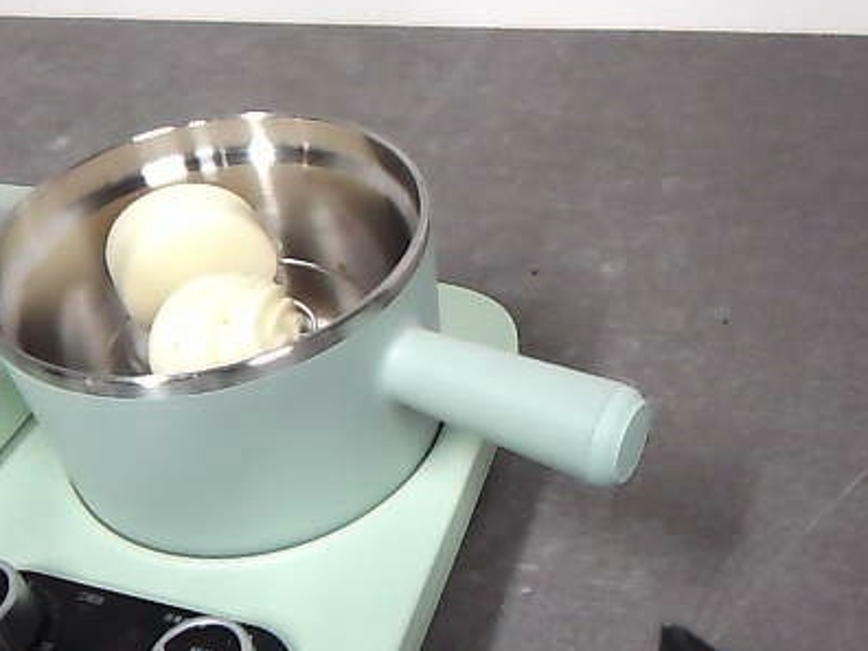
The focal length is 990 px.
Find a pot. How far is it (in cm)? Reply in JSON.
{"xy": [246, 457], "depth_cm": 31.3}
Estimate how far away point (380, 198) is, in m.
0.361
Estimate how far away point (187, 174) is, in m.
0.396
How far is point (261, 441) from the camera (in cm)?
31.0
